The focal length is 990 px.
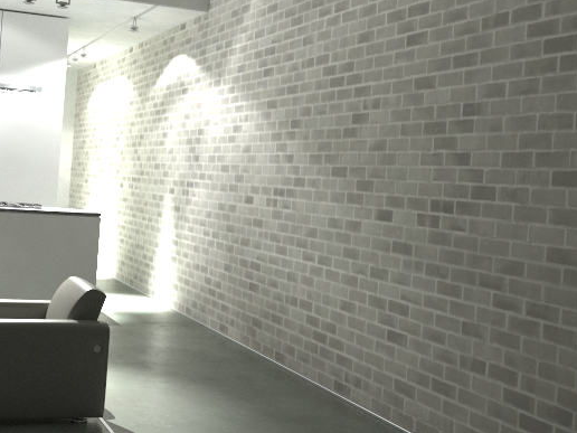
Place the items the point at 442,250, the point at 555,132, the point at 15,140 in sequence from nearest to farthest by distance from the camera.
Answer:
the point at 555,132 < the point at 442,250 < the point at 15,140

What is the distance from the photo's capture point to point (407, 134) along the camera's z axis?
5.82 m

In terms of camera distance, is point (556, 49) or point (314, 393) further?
point (314, 393)

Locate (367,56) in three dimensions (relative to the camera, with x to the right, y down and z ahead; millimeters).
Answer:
(508, -1032, 6358)

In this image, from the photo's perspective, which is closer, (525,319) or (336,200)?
(525,319)

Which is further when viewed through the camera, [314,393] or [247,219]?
[247,219]

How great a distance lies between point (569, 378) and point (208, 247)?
17.3ft

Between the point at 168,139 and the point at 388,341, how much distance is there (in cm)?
547

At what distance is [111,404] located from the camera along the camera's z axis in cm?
585

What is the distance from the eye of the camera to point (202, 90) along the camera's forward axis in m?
9.69

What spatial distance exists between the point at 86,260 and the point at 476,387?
4812mm

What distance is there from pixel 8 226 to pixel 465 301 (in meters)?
4.87

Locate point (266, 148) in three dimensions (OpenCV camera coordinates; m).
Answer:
(-0.18, -0.55, 7.97)

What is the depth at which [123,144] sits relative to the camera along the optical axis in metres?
12.8

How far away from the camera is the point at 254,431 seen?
546 centimetres

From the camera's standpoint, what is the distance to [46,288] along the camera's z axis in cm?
882

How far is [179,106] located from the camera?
10.4m

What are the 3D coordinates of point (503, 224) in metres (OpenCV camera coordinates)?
(1.06, 0.04, 4.87)

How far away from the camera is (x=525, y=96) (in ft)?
15.6

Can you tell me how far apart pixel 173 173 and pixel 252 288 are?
9.06ft

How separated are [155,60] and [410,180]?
6369mm

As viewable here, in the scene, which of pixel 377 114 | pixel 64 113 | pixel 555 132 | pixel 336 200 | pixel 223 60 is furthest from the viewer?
pixel 64 113

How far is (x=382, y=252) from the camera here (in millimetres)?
6031
